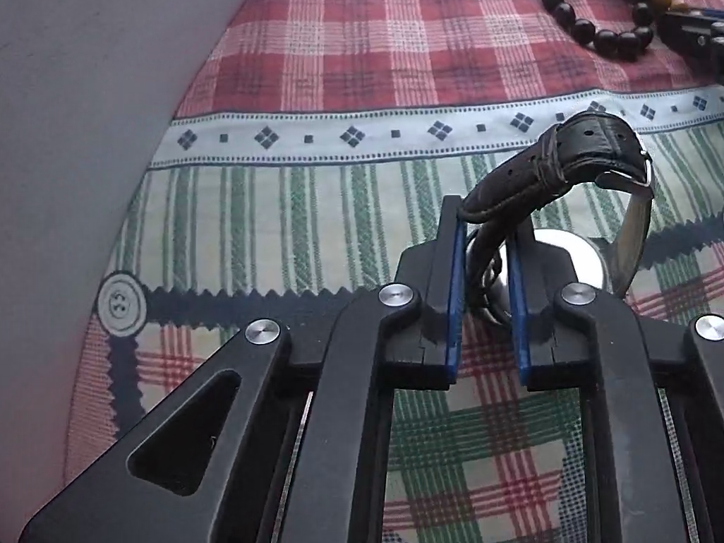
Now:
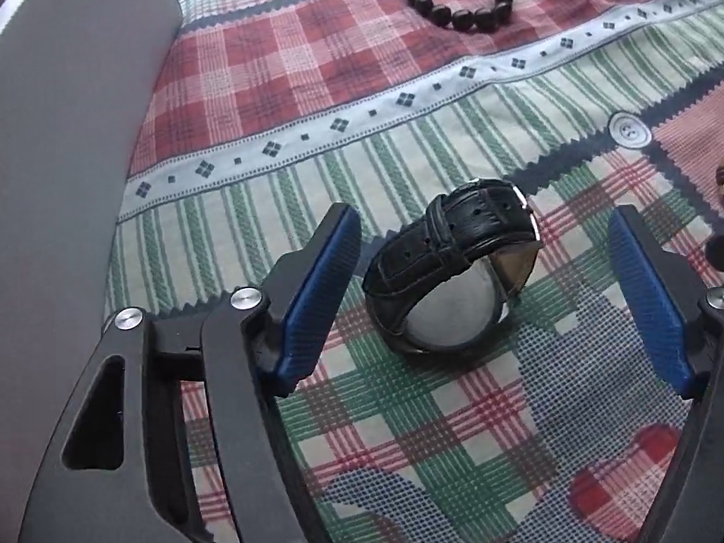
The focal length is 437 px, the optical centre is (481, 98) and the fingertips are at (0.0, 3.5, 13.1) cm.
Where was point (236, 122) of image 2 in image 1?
[317, 91]
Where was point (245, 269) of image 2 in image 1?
[287, 271]
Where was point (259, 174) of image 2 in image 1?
[330, 163]
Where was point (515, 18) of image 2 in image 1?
[652, 57]
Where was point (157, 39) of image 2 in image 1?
out of view
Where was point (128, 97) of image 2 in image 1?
[198, 23]
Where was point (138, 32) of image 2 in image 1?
out of view
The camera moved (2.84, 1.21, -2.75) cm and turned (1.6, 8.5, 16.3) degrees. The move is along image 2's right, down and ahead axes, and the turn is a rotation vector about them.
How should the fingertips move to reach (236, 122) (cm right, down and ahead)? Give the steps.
Match in image 1: (317, 91)
Lens distortion: large, but it mostly cancels out here
Corrected for the turn = (317, 91) rotated by (-1.6, -8.5, -16.3) degrees = (246, 162)
Disparity in y = 162 - 122 = 40 px
Pixels from centre = 162 - 98 = 64 px
Depth = (focal length * move down - pixels from centre * move ahead) / disparity = (437 * 1.21 - 64 * (-2.75)) / 40 = (528.77 - (-176)) / 40 = 704.77 / 40 = 17.6 cm
Right of the camera ≈ -11.2 cm
Down from the camera ≈ 1.1 cm
Offset = (right, down, depth) - fingertips = (-11.2, 1.1, 17.6) - (0.0, 3.5, 13.1) = (-11.2, -2.4, 4.5) cm
Would the fingertips close on that exact spot? no
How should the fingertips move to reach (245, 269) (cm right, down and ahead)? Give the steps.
Match in image 1: (287, 271)
Lens distortion: large, but it mostly cancels out here
Corrected for the turn = (287, 271) rotated by (-1.6, -8.5, -16.3) degrees = (266, 360)
Disparity in y = 360 - 269 = 91 px
Pixels from centre = 360 - 98 = 262 px
Depth = (focal length * move down - pixels from centre * move ahead) / disparity = (437 * 1.21 - 262 * (-2.75)) / 91 = (528.77 - (-720.5)) / 91 = 1249.27 / 91 = 13.7 cm
Right of the camera ≈ -8.8 cm
Down from the camera ≈ 6.4 cm
Offset = (right, down, depth) - fingertips = (-8.8, 6.4, 13.7) - (0.0, 3.5, 13.1) = (-8.8, 2.9, 0.6) cm
Would the fingertips close on that exact spot? no
